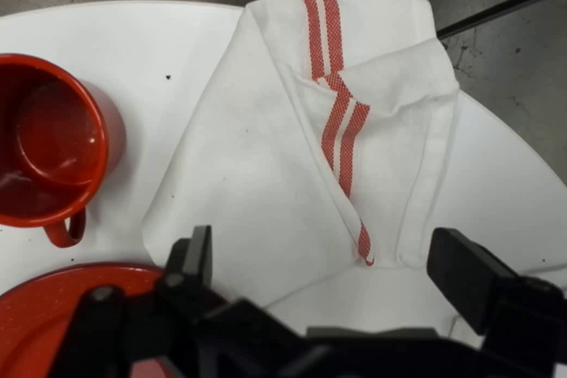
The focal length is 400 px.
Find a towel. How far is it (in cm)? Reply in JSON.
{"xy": [305, 169], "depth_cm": 28.2}
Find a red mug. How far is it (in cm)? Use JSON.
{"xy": [27, 131], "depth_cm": 28.8}
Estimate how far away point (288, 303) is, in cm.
32.9
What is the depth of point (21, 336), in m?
0.30
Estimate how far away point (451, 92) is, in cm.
26.2
